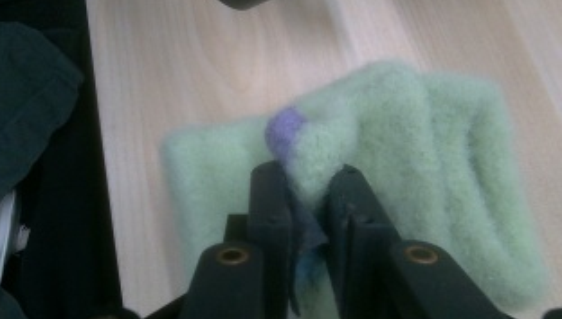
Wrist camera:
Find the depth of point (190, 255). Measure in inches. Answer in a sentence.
I'd say 5.9 in.

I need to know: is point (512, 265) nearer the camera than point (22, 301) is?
Yes

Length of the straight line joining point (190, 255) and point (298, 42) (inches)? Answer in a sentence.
My estimate is 4.1 in.

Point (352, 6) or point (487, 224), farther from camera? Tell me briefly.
Probably point (352, 6).

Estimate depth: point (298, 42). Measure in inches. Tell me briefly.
About 7.0 in.

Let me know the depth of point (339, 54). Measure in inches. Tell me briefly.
Close to 7.0 in.

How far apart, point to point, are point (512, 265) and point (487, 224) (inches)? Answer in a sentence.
They're about 0.7 in apart.

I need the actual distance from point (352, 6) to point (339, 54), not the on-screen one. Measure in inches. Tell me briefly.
Around 1.1 in, point to point.

